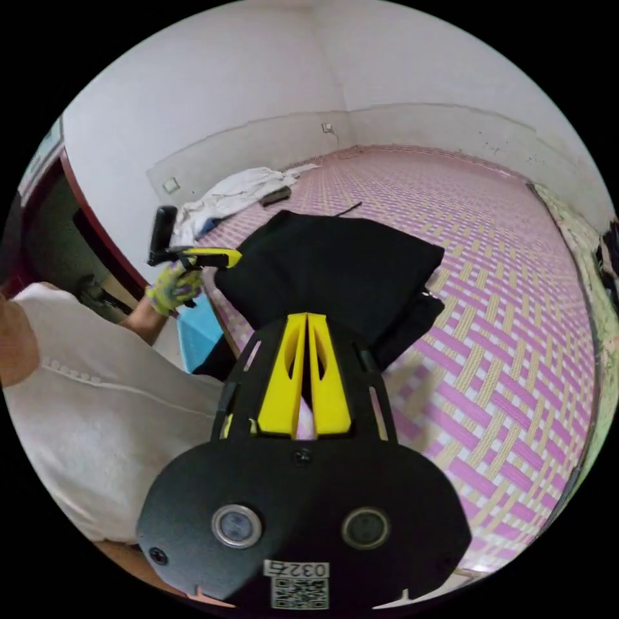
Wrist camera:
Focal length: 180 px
How far would I have to move to get from the spot at pixel column 180, row 300 to the spot at pixel column 240, row 157 in a straight line, in centimetres? Roughly is fine. Just the number.
=> 131
Which is at less depth: the spot at pixel column 180, row 300 or the spot at pixel column 338, row 160?
=> spot at pixel column 180, row 300
closer one? the spot at pixel column 204, row 176 / the spot at pixel column 409, row 438
=> spot at pixel column 409, row 438
What's the distance from my viewpoint to the spot at pixel column 449, row 230, in centimetres? Roughly is fine. Just the number.
=> 28
Range to the spot at pixel column 240, row 157, in centimetres? Roughly is fine. Just the number.
=> 96
From the camera, how far is the spot at pixel column 403, row 362, in centimetres? Roughly is fine. Just the number.
=> 17
